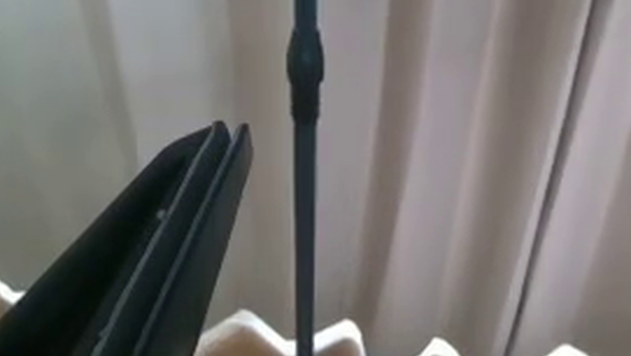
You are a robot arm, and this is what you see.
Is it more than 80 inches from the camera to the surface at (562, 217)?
no

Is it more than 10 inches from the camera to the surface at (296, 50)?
yes

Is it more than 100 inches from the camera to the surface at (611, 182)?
no

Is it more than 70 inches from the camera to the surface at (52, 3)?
no

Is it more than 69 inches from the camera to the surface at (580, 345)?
no

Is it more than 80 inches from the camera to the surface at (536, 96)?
no

